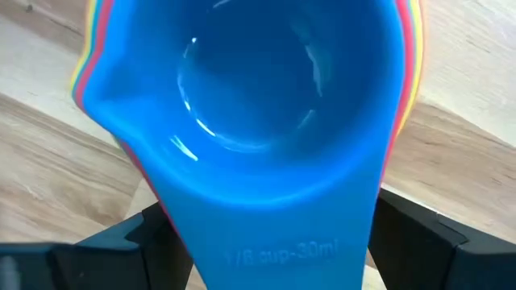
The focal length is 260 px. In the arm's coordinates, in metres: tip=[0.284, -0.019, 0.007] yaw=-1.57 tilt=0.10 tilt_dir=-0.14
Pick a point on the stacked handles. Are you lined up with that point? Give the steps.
Stacked handles: at (274, 241)
Spot straight below the gripper: (283, 192)
Offset right in the image: about -0.007 m
Offset up in the image: about 0.009 m (as if seen from straight overhead; perspective puts the point's pixel below the landing spot)
Image right, in the arm's axes = (cos(yaw), sin(yaw)) = (cos(-1.57), sin(-1.57)) = (0.001, -1.000)
Image up, in the arm's axes = (-sin(yaw), cos(yaw)) = (1.000, 0.001)
Move = offset right * image right + offset up * image up = -0.007 * (0.001, -1.000) + 0.009 * (1.000, 0.001) = (0.009, 0.007) m
Goal = tip + move = (0.284, -0.019) + (0.009, 0.007) = (0.293, -0.012) m
Length of the move = sqrt(0.009^2 + 0.007^2) = 0.011 m
Lined up (within 0.02 m)? 0.011 < 0.02, so yes
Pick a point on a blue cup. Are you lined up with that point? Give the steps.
Blue cup: at (251, 105)
Spot straight below the gripper: (283, 192)
Offset right in the image: about -0.013 m
Offset up in the image: about 0.036 m
Image right, in the arm's axes = (cos(yaw), sin(yaw)) = (cos(-1.57), sin(-1.57)) = (0.001, -1.000)
Image up, in the arm's axes = (-sin(yaw), cos(yaw)) = (1.000, 0.001)
Move = offset right * image right + offset up * image up = -0.013 * (0.001, -1.000) + 0.036 * (1.000, 0.001) = (0.036, 0.013) m
Goal = tip + move = (0.284, -0.019) + (0.036, 0.013) = (0.320, -0.006) m
Length of the move = sqrt(0.036^2 + 0.013^2) = 0.038 m
Lined up (within 0.02 m)? 0.038 >= 0.02, so no
